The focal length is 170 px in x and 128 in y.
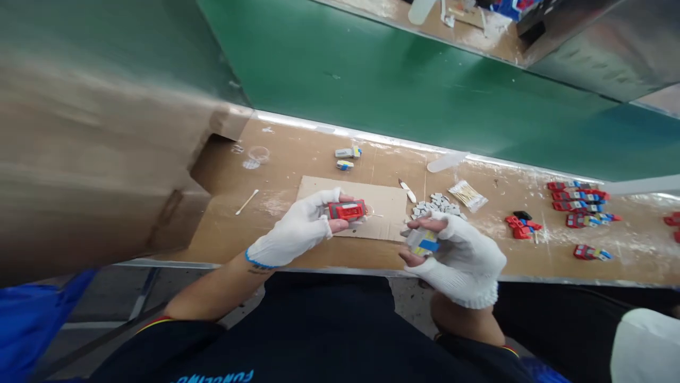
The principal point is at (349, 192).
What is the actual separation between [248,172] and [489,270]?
407 mm

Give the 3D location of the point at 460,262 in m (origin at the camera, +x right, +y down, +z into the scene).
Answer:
(0.106, 0.089, 0.159)

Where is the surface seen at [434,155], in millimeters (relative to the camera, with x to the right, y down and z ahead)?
(226, -129, 444)

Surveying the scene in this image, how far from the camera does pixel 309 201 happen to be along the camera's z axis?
220 mm

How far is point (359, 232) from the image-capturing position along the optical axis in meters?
0.344

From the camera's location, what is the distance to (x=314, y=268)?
12.50 inches

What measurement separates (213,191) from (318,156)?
0.225m

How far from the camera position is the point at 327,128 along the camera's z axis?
40.5 cm

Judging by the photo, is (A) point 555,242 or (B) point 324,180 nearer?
(B) point 324,180

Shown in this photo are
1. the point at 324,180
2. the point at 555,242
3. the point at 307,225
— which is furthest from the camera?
the point at 555,242

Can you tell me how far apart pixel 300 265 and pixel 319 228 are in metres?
0.198

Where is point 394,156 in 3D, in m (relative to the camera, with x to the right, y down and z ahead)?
(0.114, -0.119, 0.416)

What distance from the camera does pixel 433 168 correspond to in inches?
16.85

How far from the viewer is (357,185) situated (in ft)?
1.224

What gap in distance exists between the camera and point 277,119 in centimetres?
38.9

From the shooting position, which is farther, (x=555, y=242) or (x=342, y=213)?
(x=555, y=242)

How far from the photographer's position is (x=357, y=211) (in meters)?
0.213

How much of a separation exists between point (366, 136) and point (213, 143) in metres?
0.335

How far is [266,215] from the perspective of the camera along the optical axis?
324 mm

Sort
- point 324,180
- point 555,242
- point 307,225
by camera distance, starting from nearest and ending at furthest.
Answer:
point 307,225, point 324,180, point 555,242

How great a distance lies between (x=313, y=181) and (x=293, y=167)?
0.061 metres

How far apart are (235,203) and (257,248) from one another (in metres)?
0.167
